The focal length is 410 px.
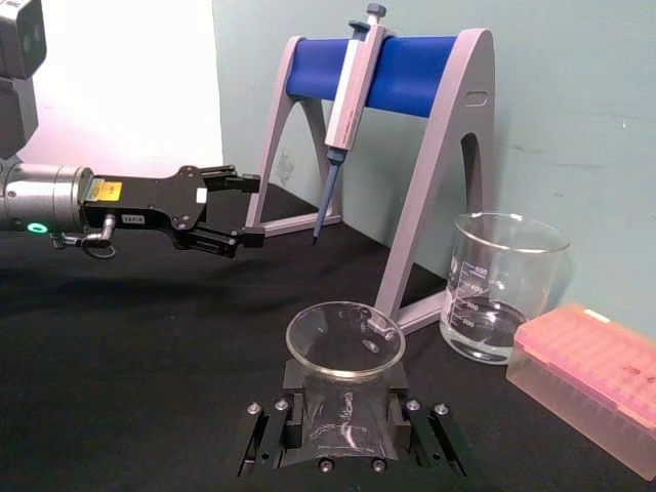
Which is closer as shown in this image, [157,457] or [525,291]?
[157,457]

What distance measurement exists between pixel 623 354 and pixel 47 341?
1.582ft

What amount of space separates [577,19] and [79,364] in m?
0.507

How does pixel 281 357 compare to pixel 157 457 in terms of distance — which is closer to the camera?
pixel 157 457

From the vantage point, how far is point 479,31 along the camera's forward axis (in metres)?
0.311

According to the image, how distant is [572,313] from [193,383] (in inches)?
12.95

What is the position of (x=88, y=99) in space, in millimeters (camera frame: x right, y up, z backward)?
(-524, 324, -884)

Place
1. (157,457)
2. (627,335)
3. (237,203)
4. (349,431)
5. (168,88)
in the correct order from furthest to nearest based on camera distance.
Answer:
(168,88) → (237,203) → (627,335) → (157,457) → (349,431)

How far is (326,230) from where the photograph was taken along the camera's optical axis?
2.104 ft

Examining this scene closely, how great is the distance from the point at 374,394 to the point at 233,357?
0.241 m

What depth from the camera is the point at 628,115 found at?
316 millimetres

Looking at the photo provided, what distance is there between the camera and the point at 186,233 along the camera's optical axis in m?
0.334

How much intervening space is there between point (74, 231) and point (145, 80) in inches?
28.60

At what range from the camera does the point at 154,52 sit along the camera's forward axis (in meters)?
0.914

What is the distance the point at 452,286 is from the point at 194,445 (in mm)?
249

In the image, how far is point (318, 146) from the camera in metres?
0.613

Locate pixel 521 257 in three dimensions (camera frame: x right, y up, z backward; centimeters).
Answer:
(15.6, -0.9, -32.0)

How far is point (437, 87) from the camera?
0.343 meters

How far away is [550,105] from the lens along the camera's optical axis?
364 millimetres

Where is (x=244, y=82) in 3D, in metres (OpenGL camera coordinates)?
(-0.179, 0.361, -0.887)

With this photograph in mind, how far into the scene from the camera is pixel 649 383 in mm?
276

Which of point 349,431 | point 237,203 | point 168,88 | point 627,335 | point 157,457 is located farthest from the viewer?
point 168,88

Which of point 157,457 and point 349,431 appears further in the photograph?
point 157,457
